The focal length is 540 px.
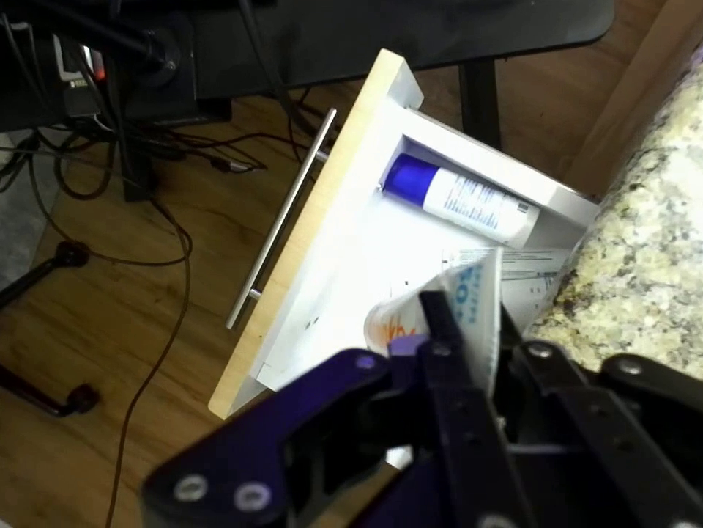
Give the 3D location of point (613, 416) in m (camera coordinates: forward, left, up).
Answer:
(0.094, -0.047, -0.027)

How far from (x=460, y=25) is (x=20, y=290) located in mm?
1390

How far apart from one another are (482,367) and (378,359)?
0.029 meters

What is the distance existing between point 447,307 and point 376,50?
354mm

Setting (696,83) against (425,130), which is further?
(425,130)

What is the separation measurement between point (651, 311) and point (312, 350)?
0.282 m

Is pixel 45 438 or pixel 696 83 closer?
pixel 696 83

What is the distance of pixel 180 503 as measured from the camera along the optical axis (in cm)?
8.0

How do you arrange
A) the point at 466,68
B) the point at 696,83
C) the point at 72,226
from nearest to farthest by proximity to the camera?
the point at 696,83 → the point at 466,68 → the point at 72,226

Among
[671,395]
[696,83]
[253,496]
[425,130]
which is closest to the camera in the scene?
[253,496]

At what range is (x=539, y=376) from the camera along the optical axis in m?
0.117

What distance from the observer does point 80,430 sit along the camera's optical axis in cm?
147.2

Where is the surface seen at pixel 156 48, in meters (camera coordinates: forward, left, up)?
(0.486, 0.174, 0.193)

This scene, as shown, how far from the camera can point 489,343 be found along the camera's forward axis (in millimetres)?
134

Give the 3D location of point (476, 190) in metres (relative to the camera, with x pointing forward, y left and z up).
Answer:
(0.410, -0.096, 0.057)

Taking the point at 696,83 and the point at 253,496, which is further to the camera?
the point at 696,83

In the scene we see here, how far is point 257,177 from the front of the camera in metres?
1.279

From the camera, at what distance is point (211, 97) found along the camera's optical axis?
19.49 inches

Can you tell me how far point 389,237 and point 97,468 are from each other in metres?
1.353

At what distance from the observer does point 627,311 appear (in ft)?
1.014

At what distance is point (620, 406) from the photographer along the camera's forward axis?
98mm

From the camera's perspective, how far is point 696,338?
0.300m

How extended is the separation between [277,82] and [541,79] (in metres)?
0.808
